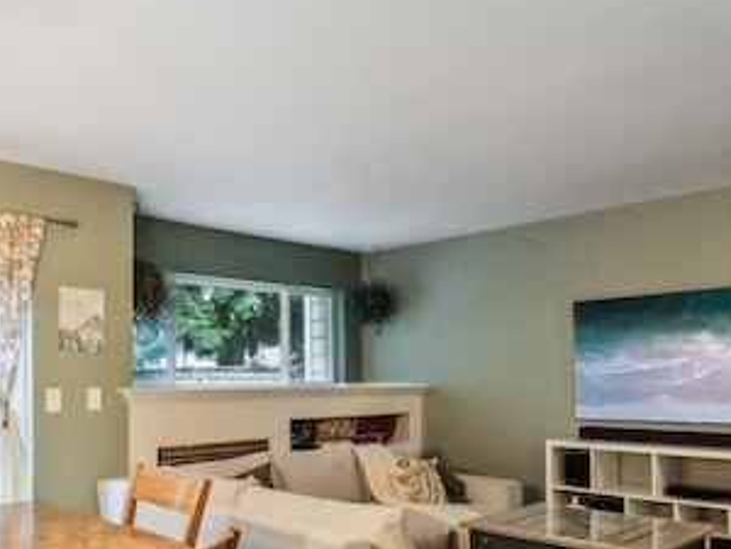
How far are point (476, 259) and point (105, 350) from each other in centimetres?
305

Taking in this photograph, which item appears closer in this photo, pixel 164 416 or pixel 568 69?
pixel 568 69

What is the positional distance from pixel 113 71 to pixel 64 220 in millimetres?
1266

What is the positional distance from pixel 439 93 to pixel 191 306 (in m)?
2.57

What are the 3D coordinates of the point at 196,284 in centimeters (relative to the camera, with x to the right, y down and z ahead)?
(-123, 7, 495)

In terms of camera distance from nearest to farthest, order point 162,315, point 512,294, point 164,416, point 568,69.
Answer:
1. point 568,69
2. point 164,416
3. point 162,315
4. point 512,294

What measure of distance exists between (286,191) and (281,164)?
51 centimetres

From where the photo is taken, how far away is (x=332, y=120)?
126 inches

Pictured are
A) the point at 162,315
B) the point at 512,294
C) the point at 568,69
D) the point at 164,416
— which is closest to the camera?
the point at 568,69

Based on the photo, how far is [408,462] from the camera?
4740 mm

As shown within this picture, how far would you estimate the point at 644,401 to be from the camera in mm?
4770

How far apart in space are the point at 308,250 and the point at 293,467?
2.17m

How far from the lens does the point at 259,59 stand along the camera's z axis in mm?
2574

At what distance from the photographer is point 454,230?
5554 mm

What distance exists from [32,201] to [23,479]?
1.43 meters

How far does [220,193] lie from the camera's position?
13.9 ft

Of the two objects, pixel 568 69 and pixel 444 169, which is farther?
pixel 444 169

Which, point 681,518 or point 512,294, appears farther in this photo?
point 512,294

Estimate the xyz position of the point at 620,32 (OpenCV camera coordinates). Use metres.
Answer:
(0.78, -0.76, 2.63)

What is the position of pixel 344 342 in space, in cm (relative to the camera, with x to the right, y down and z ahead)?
(-20, 59, 603)

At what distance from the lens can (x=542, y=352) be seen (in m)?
5.25

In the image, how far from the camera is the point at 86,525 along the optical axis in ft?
6.75

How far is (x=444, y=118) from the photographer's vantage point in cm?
327
